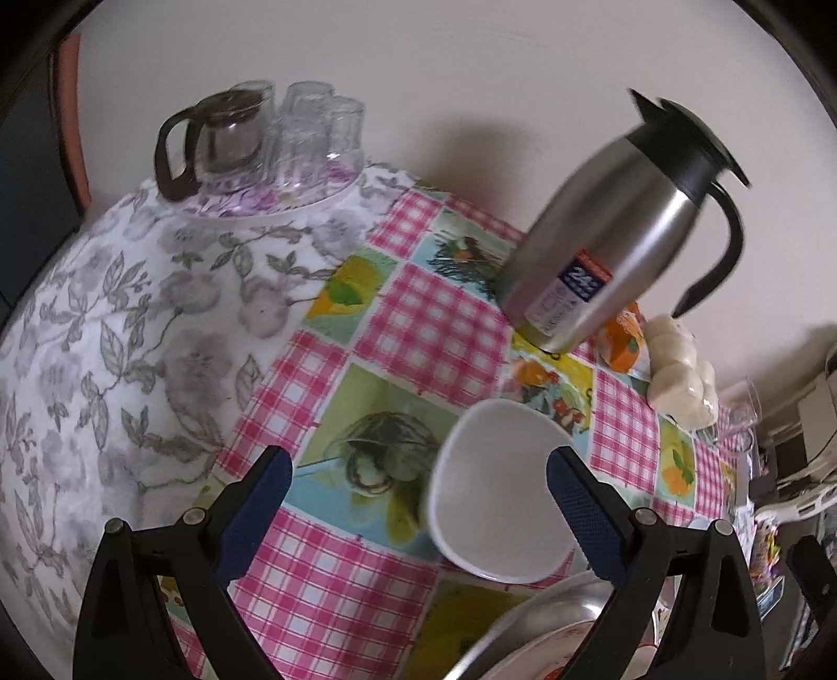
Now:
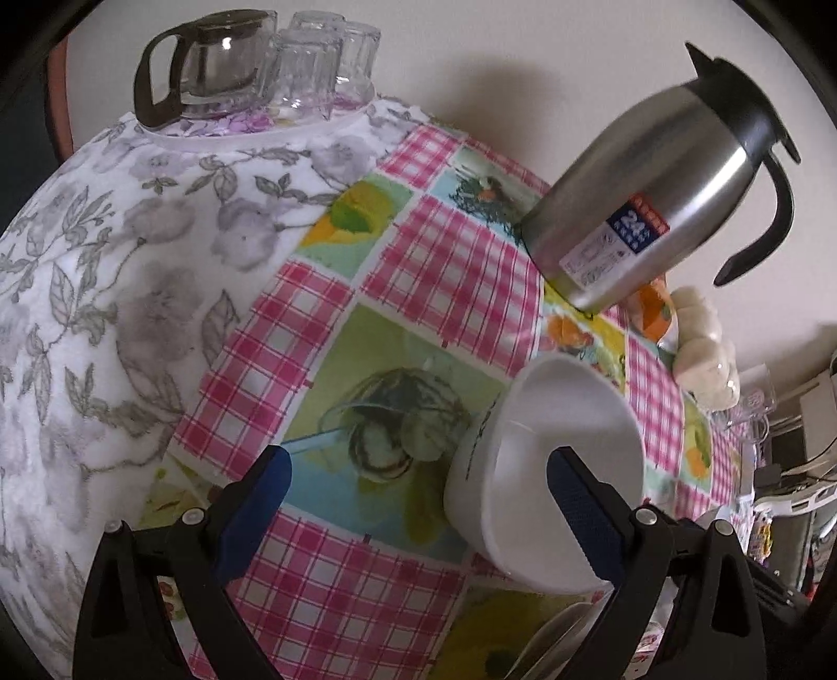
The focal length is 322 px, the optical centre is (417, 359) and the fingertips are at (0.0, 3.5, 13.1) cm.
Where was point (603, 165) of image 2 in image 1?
[558, 222]
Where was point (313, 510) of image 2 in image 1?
[318, 515]
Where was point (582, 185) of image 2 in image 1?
[541, 243]
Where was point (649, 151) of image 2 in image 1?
[597, 206]
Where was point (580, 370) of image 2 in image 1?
[519, 410]
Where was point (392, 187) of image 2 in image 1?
[379, 259]
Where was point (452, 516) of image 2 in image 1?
[425, 523]
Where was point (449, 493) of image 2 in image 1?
[422, 506]
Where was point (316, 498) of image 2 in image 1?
[321, 506]
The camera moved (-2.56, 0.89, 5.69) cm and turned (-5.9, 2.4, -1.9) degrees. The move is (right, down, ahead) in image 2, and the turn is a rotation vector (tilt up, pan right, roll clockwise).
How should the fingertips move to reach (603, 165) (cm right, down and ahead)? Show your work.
Match in image 1: (558, 222)
Lens distortion: too large to triangulate
Depth by eye ≈ 17.4 cm
Right of the camera ≈ 13.7 cm
Down from the camera ≈ -14.3 cm
Offset = (right, down, depth) - fingertips = (13.7, -14.3, 17.4) - (0.0, 3.5, 13.1) = (13.7, -17.8, 4.3) cm
Would the fingertips close on that exact spot? no
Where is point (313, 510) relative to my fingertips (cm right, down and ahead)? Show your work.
Match in image 1: (318, 515)
Lens distortion: too large to triangulate
Depth by eye ≈ 13.5 cm
Right of the camera ≈ -4.9 cm
Down from the camera ≈ 7.2 cm
Offset = (right, down, depth) - fingertips = (-4.9, 7.2, 13.5) - (0.0, 3.5, 13.1) = (-4.9, 3.7, 0.4) cm
Would the fingertips close on that exact spot? no
